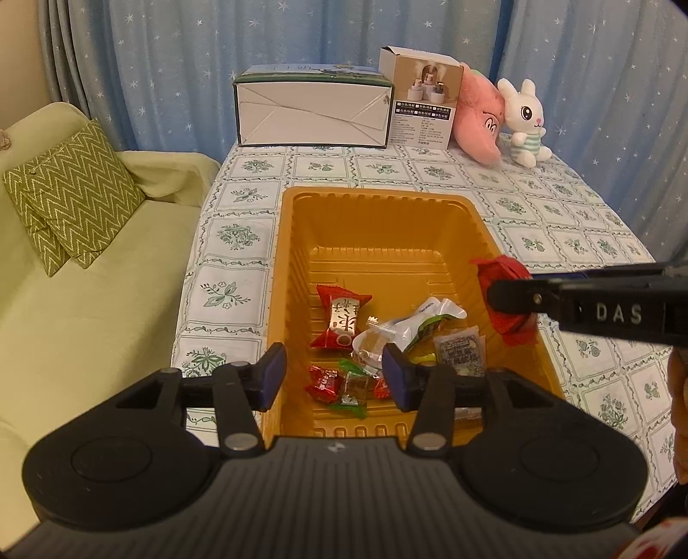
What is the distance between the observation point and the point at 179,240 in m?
0.863

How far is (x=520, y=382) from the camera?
0.081 metres

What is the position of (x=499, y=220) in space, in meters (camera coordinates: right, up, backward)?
(0.244, 0.077, -0.433)

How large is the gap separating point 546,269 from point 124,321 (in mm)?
864

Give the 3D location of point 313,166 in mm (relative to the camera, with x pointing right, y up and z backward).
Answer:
(-36, 170, -498)

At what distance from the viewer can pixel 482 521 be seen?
0.036 meters

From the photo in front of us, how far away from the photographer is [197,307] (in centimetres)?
29.8

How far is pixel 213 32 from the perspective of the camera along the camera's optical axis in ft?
2.301

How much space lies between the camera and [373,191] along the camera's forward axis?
1.127 feet

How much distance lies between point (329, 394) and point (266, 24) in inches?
35.47

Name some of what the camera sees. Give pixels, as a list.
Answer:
- clear pouch (408,327)

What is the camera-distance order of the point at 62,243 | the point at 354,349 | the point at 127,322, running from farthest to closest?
the point at 62,243
the point at 127,322
the point at 354,349

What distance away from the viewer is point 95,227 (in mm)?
784

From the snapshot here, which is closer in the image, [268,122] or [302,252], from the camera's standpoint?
[302,252]

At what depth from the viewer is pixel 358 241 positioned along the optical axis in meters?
0.368

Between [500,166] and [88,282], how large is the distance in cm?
108.3

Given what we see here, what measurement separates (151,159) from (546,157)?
3.789 feet

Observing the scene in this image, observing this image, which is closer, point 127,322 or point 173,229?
point 127,322
